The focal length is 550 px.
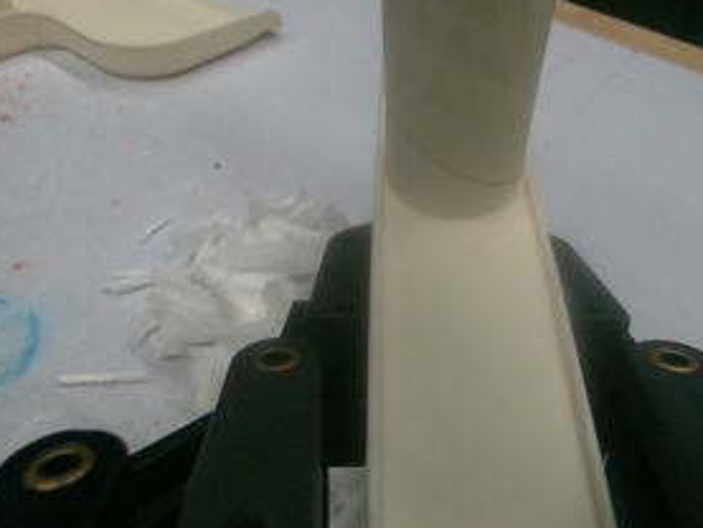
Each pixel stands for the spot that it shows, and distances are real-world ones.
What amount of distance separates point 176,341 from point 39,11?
0.22 metres

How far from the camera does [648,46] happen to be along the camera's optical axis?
1.296 feet

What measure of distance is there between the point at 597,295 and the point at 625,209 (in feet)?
0.59

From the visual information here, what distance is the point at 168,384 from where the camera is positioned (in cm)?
17.3

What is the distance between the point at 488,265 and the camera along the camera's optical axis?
86mm

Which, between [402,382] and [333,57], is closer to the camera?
[402,382]

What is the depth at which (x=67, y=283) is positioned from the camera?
0.651ft

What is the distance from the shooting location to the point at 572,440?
0.07 metres

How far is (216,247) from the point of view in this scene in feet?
0.69

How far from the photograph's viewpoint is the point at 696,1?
134.9cm

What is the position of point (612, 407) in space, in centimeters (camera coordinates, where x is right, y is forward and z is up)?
(3.6, 7.2, -2.0)

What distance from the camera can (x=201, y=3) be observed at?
0.35 m

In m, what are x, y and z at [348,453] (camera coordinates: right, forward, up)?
(0.000, 0.076, -0.026)

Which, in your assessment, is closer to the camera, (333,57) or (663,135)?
(663,135)

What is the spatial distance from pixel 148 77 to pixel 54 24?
0.177 ft

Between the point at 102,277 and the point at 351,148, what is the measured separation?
0.12 metres

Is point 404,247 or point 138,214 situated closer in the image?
point 404,247
